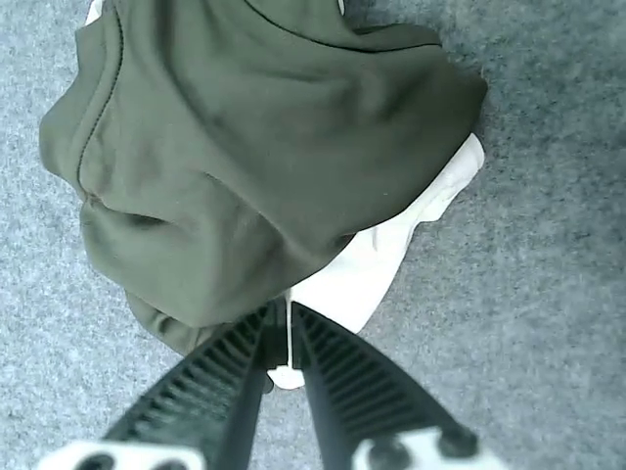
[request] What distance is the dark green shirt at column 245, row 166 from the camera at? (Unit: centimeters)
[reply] 18.0 cm
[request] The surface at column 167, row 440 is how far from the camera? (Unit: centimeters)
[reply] 7.8 cm
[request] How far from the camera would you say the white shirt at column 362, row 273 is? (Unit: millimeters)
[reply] 217 mm
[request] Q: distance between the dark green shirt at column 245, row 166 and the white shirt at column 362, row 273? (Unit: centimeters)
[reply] 7.9 cm
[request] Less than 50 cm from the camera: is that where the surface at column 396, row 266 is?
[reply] Yes
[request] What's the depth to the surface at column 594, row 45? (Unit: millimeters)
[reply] 212 mm
